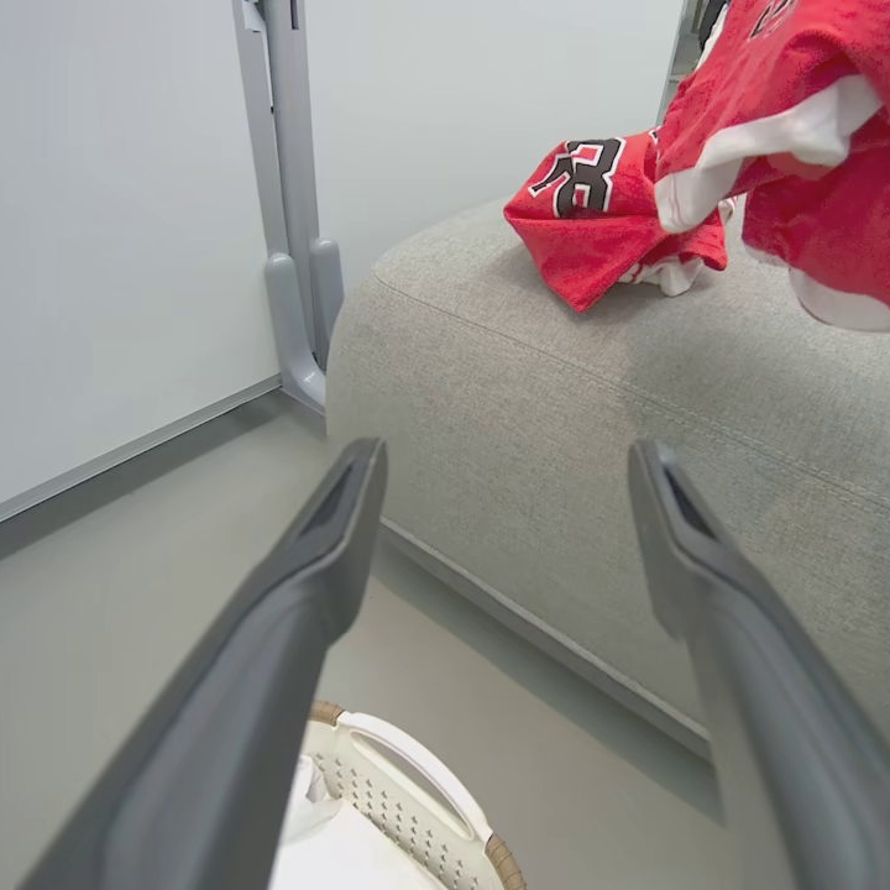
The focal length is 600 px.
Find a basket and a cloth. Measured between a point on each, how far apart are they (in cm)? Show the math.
Basket: pixel (386, 774), depth: about 39.7 cm
Cloth: pixel (579, 214), depth: about 41.4 cm
Gap in the image plane: about 40.1 cm
Depth gap = 41.4 - 39.7 = 1.7 cm
Total distance = sqrt(gap in the image plane^2 + depth gap^2) = sqrt(40.1^2 + 1.7^2) = 40.1 cm
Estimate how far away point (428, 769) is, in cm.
37.2
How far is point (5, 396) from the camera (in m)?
0.56
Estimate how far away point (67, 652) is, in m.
0.57
